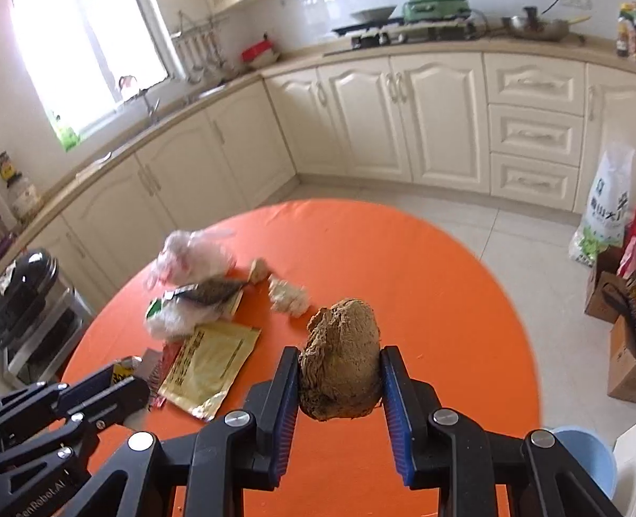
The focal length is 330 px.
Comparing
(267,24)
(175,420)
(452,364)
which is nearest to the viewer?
(452,364)

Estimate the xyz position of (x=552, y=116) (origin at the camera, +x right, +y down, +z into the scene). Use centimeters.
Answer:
(88.4, -56.0, 92.7)

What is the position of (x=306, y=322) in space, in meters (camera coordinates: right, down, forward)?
(-0.011, 0.060, 0.306)

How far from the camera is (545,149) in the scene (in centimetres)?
103.3

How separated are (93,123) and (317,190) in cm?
152.6

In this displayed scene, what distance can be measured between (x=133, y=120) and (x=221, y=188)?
787mm

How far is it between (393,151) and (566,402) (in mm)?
1337

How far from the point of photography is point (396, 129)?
1.442m

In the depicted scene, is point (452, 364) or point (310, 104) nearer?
point (452, 364)

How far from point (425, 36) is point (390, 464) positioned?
1531mm

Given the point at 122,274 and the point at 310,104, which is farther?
the point at 310,104

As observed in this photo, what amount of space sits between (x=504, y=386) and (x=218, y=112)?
68.62 inches

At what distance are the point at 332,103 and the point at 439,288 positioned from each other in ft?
4.970

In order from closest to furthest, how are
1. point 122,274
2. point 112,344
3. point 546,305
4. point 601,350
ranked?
point 112,344
point 601,350
point 546,305
point 122,274

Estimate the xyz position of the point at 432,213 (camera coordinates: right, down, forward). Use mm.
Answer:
(553, -223, 1501)

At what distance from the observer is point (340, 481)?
0.185m

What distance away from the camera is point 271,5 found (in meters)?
1.827

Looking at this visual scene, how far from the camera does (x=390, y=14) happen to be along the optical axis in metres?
1.251

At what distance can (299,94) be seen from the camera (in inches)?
64.23

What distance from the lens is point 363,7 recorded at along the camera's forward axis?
5.025 feet

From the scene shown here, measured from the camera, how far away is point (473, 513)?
0.142ft

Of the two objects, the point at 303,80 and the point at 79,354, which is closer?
the point at 79,354

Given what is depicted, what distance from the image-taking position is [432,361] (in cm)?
23.5
